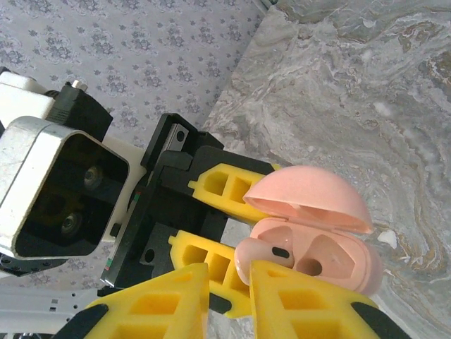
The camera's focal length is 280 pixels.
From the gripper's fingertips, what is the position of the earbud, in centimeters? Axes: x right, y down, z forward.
(0.8, -0.7, 0.6)

